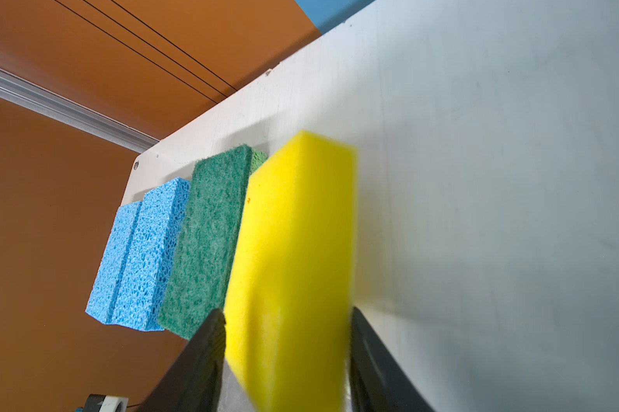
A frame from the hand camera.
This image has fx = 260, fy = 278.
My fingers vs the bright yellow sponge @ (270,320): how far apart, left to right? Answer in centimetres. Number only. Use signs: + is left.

0.3

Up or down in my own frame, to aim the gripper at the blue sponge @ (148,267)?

down

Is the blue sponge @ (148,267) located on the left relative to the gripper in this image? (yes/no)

Yes.

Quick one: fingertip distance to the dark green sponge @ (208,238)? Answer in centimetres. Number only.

9.4

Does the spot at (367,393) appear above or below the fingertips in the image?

Below.

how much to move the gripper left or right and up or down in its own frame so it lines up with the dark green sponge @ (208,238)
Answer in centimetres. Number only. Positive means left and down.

(4.8, 2.8)

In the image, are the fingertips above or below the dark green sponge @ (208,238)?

Below.

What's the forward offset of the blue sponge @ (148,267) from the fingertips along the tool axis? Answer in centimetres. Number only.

10.9

